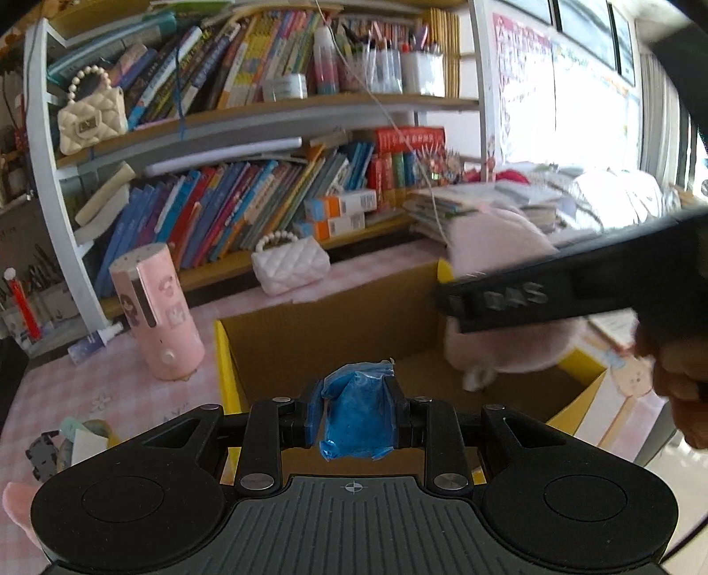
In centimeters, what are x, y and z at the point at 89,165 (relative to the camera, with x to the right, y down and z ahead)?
(-50.5, -26.5, 43.2)

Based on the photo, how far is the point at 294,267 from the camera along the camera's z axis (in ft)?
1.772

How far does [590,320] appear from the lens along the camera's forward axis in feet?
1.308

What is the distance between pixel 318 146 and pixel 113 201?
41.4cm

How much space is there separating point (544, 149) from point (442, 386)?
58.51 inches

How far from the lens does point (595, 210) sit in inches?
46.39

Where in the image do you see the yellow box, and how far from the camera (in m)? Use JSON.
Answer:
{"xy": [328, 327], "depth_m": 0.319}

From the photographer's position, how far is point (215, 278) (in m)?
0.572

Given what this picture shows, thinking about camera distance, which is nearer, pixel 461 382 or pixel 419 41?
pixel 461 382

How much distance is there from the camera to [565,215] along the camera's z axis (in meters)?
0.605

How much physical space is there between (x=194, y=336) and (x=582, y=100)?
211.8 centimetres

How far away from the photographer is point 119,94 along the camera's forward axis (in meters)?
0.342

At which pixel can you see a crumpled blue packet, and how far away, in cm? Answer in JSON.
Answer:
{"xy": [356, 416], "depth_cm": 11.8}

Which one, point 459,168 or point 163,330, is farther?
point 459,168

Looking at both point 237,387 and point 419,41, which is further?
point 419,41

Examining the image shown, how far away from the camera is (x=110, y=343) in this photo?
0.455 metres

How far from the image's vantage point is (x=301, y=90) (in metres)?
0.489

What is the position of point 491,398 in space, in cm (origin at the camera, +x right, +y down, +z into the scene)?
(14.0, 9.6, 31.2)

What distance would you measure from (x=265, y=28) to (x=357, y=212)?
0.442 metres
